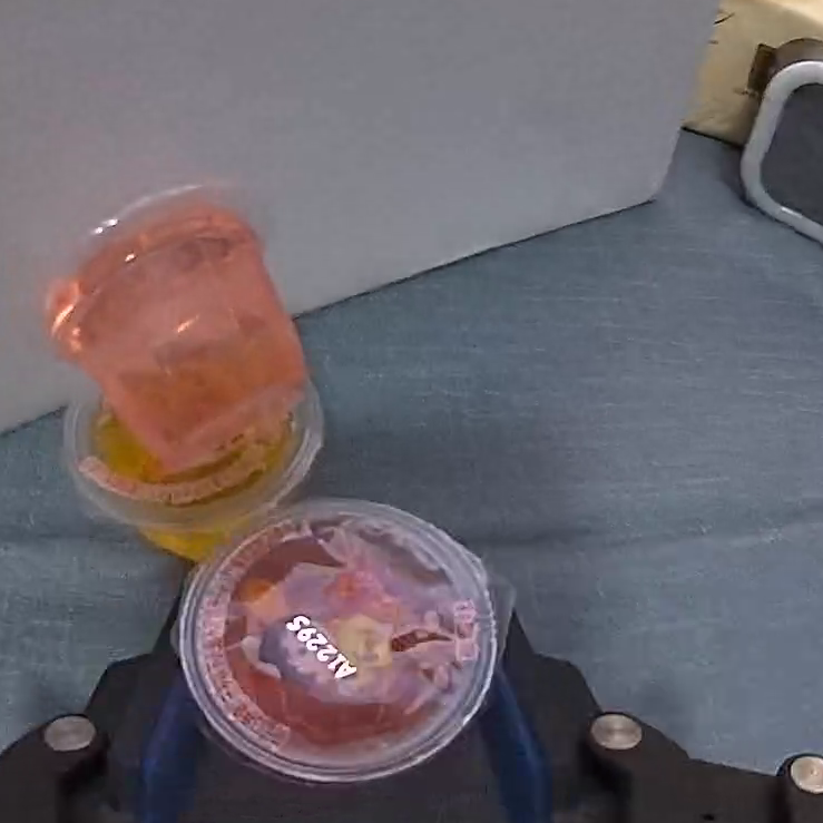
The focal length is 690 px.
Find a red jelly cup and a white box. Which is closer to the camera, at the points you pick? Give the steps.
Red jelly cup: at (341, 640), depth ≈ 9.9 cm
White box: at (427, 32), depth ≈ 12.8 cm
Comparison: 9.9 < 12.8
Closer to the camera: red jelly cup
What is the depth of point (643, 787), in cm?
6.7
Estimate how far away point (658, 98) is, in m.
0.178
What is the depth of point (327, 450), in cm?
15.4
